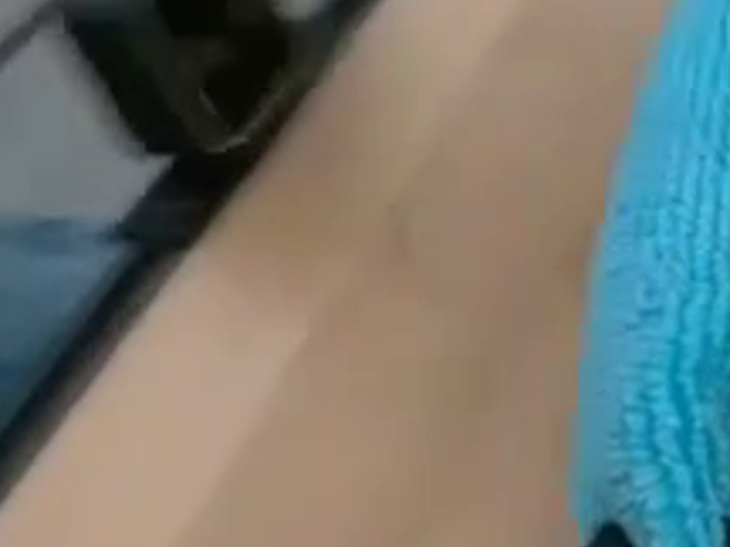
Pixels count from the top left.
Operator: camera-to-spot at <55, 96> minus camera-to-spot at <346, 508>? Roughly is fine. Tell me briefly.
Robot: Close to 171cm.
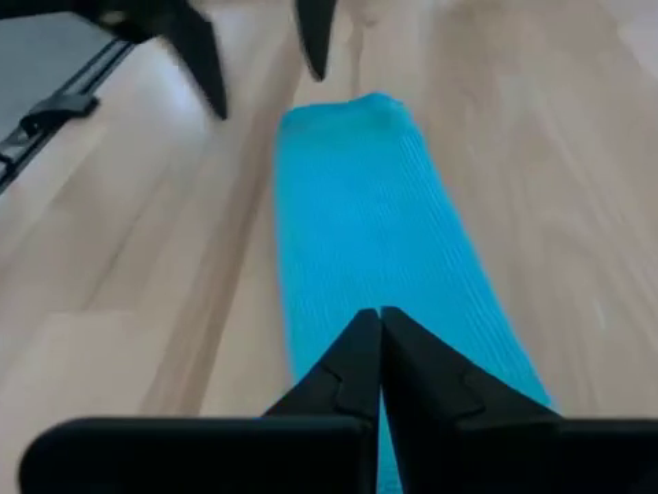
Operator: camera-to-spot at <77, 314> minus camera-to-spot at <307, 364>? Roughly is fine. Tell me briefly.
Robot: Close to 4cm.
